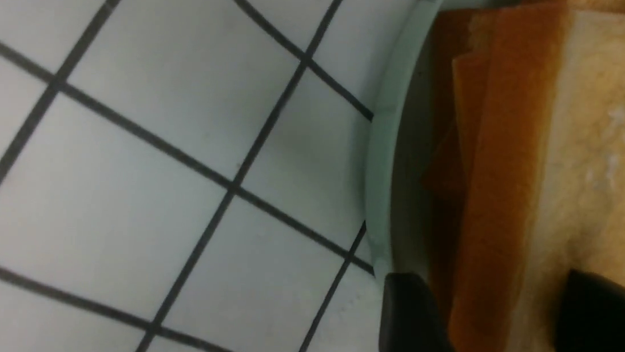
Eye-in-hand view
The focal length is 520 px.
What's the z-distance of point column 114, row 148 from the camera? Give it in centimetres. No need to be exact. About 12 centimetres.
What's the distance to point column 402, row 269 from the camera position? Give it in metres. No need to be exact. About 0.16 metres.
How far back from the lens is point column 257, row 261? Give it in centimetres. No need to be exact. About 15 centimetres.
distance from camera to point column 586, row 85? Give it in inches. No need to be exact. About 4 inches.
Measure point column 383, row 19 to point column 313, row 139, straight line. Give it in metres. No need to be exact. About 0.04 metres.
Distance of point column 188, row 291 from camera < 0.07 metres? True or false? False.
